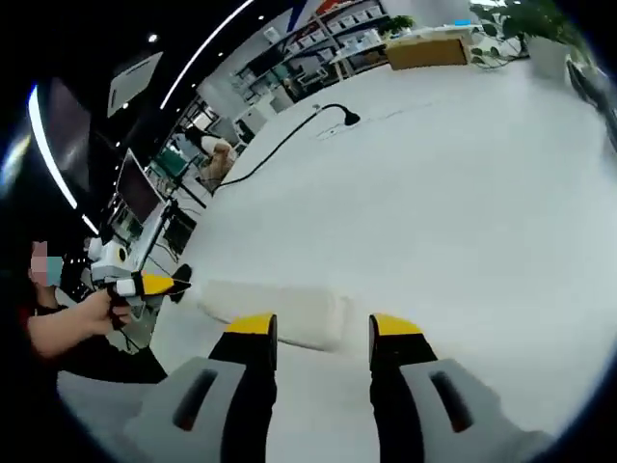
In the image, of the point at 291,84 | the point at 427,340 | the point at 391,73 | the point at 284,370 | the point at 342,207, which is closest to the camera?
the point at 427,340

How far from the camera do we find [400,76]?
49.1 centimetres

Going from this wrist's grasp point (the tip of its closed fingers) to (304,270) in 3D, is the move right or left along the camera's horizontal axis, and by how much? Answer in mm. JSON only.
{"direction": "left", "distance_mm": 30}

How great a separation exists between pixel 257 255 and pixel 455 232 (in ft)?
0.881

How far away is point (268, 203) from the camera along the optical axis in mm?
385

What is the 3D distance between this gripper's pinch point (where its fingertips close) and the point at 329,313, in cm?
6.8

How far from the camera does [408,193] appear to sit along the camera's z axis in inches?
8.79

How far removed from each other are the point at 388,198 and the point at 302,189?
161 mm

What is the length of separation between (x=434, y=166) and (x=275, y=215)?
26.0 cm

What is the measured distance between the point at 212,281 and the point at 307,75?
206.36 inches

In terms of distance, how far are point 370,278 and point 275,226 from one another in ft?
0.623

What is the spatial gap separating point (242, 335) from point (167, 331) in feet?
1.469

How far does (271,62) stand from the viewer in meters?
2.905

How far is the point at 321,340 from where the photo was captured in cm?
17.2

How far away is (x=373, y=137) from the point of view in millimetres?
336

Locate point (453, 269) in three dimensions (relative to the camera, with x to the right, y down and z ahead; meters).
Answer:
(0.117, 0.039, 0.147)

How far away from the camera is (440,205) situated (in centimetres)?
19.0

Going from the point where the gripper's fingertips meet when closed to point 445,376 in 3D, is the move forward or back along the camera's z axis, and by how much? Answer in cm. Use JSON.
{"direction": "back", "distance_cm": 8.3}

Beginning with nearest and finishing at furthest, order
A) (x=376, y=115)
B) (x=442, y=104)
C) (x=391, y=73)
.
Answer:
(x=442, y=104)
(x=376, y=115)
(x=391, y=73)

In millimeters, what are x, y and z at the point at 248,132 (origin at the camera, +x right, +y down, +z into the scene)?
(-1346, -1729, 3390)

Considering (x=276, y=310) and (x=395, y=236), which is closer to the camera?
(x=395, y=236)

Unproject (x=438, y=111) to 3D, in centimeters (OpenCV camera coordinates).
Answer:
(21.9, -20.9, 28.7)

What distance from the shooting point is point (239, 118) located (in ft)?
10.394

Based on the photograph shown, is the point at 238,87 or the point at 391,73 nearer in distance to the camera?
the point at 391,73

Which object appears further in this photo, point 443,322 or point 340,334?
point 340,334

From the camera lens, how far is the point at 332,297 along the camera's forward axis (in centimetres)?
19.7

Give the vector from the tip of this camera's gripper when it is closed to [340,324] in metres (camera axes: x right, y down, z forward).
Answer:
(0.008, 0.038, 0.046)
